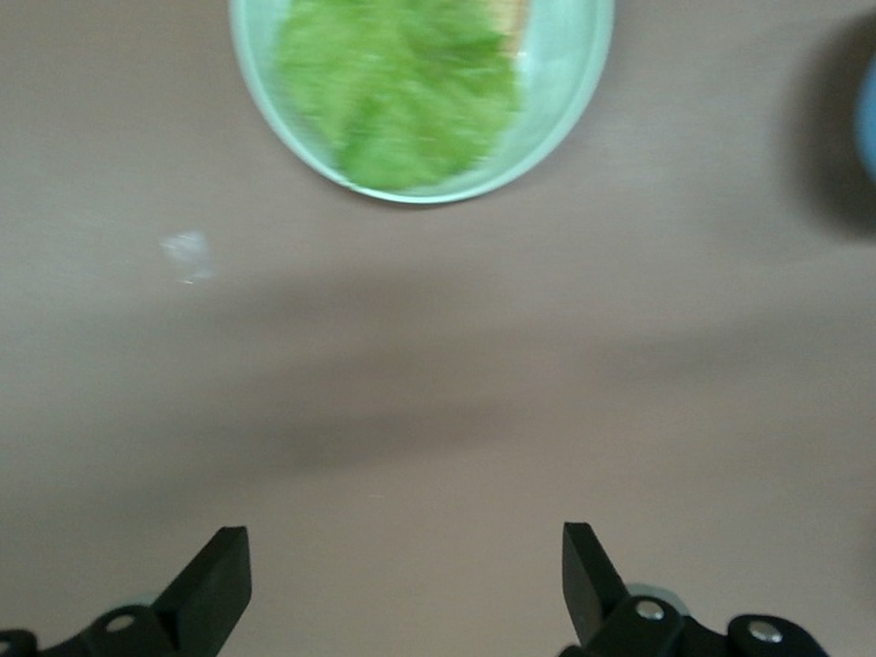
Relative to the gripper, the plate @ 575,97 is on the right.
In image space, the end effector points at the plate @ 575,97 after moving up.
